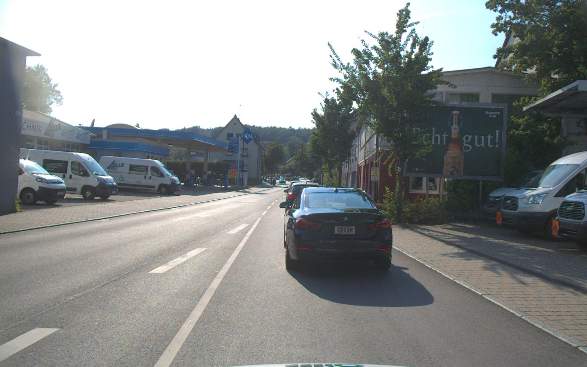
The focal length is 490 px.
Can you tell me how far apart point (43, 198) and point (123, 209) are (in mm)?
3252

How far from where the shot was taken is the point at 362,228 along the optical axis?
7.58 m

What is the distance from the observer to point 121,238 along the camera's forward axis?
40.6 ft

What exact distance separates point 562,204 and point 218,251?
8045mm

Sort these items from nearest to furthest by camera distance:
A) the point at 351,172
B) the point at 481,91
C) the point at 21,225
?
the point at 21,225 → the point at 481,91 → the point at 351,172

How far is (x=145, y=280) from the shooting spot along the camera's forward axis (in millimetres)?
7323

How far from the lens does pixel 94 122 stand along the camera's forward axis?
53.5 metres

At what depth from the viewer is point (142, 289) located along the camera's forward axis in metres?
6.74

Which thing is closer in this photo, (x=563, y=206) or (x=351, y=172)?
(x=563, y=206)

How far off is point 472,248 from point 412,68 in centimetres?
697

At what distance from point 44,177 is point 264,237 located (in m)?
12.8

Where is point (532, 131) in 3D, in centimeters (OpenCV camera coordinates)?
(883, -174, 1858)

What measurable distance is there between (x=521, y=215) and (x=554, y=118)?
7904mm

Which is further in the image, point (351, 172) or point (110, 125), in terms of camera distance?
point (351, 172)

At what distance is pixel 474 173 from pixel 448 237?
5845 millimetres

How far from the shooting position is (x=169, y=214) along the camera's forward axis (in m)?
20.1

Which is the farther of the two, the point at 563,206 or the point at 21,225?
the point at 21,225

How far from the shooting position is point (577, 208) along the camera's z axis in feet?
36.1

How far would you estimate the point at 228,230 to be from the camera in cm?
1489

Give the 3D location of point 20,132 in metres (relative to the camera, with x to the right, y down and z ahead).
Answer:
(-9.93, -1.64, 17.67)

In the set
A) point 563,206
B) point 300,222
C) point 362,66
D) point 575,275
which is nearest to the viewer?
point 300,222

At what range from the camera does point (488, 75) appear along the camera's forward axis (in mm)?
24908

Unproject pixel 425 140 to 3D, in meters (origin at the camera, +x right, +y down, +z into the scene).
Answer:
(4.92, -1.46, 19.15)
